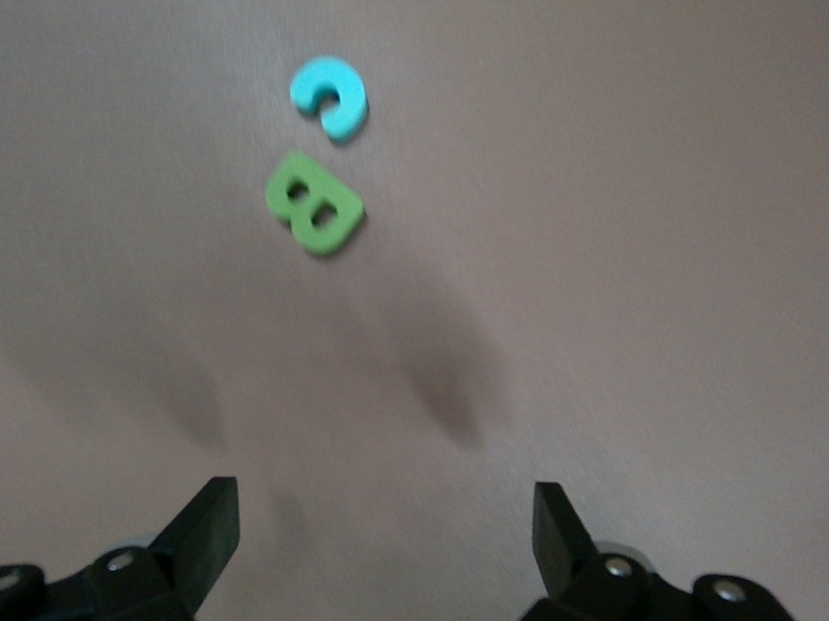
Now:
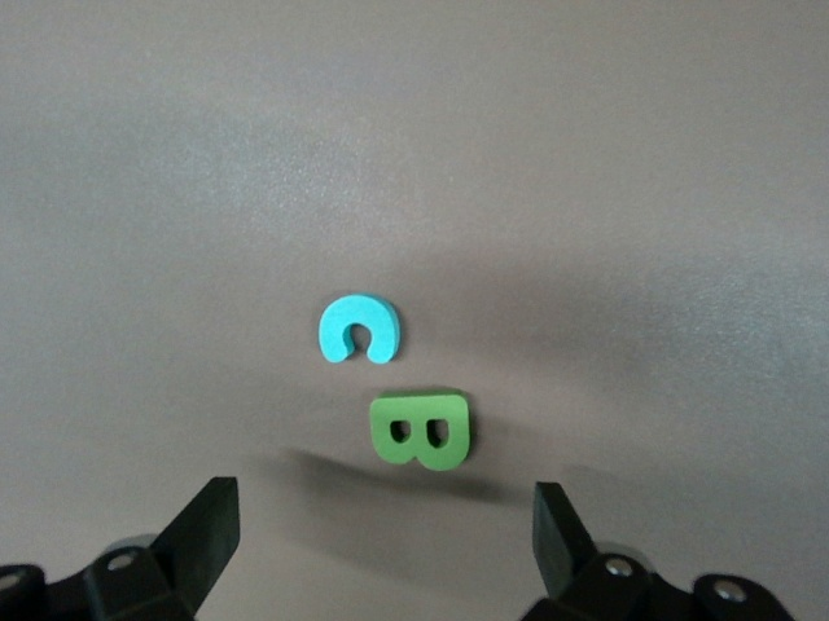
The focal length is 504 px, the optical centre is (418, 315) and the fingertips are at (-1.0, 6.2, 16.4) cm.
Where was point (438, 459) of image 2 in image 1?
[307, 237]
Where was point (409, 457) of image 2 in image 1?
[286, 214]
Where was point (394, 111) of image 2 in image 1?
out of view
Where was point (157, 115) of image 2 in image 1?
out of view
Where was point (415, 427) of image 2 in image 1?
[309, 196]
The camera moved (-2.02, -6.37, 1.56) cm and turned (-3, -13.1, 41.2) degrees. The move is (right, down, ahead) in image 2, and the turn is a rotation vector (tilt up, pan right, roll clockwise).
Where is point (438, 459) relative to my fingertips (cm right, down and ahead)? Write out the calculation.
Match in image 1: (307, 237)
Lens distortion: small
With the camera's turn undone = (307, 237) rotated by (3, 13.1, -41.2) degrees = (382, 266)
Parallax in y = 266 − 459 = -193 px
Pixels from centre = 266 − 315 = -49 px
Depth = (focal length × move down − pixels from centre × move ahead) ÷ parallax = (504 × (-6.37) − (-49) × 1.56) ÷ (-193) = (-3210.48 − (-76.44)) ÷ (-193) = -3134.04 ÷ (-193) = 16.2 cm
Right of the camera = (x − centre x) × depth ÷ focal length = (438 − 418) × 16.2 ÷ 504 = 0.6 cm
Down from the camera = (y − centre y) × depth ÷ focal length = (459 − 315) × 16.2 ÷ 504 = 4.6 cm
Offset = (right, down, depth) − fingertips = (0.6, 4.6, 16.2) − (-1.0, 6.2, 16.4) = (1.6, -1.6, -0.2) cm
Between the fingers? maybe
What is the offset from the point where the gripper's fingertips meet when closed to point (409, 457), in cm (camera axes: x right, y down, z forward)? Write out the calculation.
Match in image 1: (286, 214)
Lens distortion: small
With the camera's turn undone = (286, 214) rotated by (3, 13.1, -41.2) degrees = (353, 263)
Parallax in y = 263 − 457 = -194 px
Pixels from centre = 263 − 315 = -52 px
Depth = (focal length × move down − pixels from centre × move ahead) ÷ parallax = (504 × (-6.37) − (-52) × 1.56) ÷ (-194) = (-3210.48 − (-81.12)) ÷ (-194) = -3129.36 ÷ (-194) = 16.1 cm
Right of the camera = (x − centre x) × depth ÷ focal length = (409 − 418) × 16.1 ÷ 504 = -0.3 cm
Down from the camera = (y − centre y) × depth ÷ focal length = (457 − 315) × 16.1 ÷ 504 = 4.5 cm
Offset = (right, down, depth) − fingertips = (-0.3, 4.5, 16.1) − (-1.0, 6.2, 16.4) = (0.7, -1.7, -0.3) cm
Between the fingers? maybe
